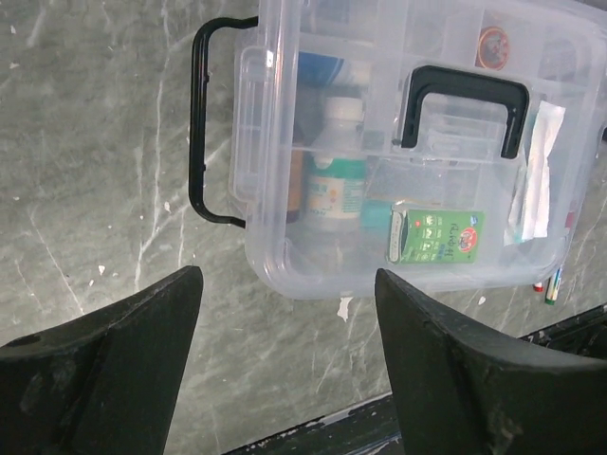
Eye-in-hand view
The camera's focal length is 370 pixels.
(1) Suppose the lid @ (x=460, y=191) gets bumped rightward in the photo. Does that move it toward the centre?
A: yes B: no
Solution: B
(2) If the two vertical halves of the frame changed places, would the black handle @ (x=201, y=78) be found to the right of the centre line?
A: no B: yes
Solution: B
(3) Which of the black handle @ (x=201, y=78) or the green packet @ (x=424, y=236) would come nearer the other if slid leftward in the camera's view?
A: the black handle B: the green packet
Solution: B
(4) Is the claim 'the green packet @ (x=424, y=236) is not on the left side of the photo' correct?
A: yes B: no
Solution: A
